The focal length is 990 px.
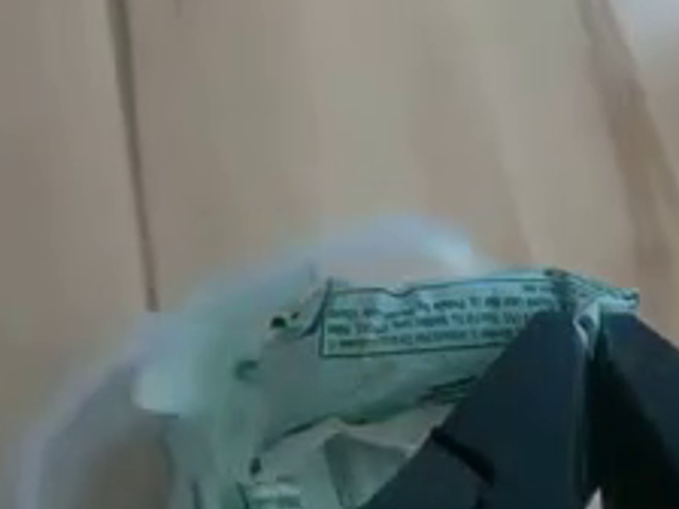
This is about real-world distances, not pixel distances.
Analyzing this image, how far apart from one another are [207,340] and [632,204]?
0.13 meters

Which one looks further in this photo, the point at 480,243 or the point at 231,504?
the point at 480,243

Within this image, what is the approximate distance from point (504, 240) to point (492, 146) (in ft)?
0.08

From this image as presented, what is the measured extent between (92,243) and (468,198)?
82 millimetres

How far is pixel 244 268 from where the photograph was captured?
0.676 ft

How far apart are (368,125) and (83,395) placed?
0.08 metres

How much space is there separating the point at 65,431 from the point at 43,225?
3.8cm

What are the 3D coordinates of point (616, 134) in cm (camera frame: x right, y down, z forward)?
(7.2, -3.1, 24.8)

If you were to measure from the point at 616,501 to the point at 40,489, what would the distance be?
0.12 m

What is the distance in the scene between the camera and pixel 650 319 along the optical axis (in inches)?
9.28

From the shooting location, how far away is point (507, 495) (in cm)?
6.6

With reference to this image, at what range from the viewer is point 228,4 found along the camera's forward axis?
22.1 centimetres

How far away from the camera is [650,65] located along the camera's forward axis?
258 millimetres

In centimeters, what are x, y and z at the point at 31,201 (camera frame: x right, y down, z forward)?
(-5.6, -1.0, 19.7)

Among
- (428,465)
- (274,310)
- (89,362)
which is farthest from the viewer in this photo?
(89,362)

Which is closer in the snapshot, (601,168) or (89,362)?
(89,362)

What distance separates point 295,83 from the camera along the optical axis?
0.22 m

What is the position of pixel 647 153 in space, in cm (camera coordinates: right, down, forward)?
(8.1, -2.7, 25.0)

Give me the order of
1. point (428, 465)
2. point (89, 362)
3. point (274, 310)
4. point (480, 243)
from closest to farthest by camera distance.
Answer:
1. point (428, 465)
2. point (274, 310)
3. point (89, 362)
4. point (480, 243)

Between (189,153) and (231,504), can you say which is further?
(189,153)

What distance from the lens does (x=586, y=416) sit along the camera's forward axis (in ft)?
0.30

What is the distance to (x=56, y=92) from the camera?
0.20 metres

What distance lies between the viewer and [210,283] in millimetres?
203
